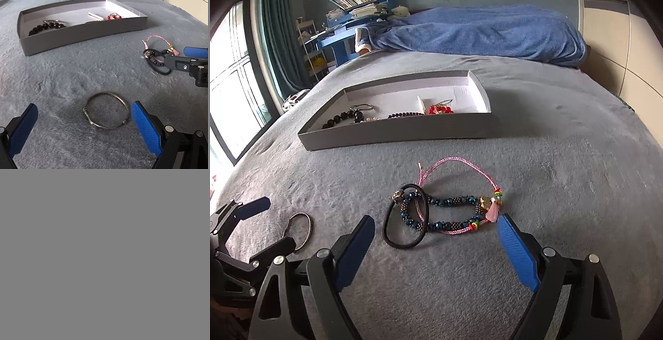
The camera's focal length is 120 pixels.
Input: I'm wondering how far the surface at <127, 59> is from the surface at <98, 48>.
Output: 0.052 meters.
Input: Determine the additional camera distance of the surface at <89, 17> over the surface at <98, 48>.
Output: 0.089 meters.
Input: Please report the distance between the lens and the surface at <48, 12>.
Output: 0.286 meters.
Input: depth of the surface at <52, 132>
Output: 0.107 meters.
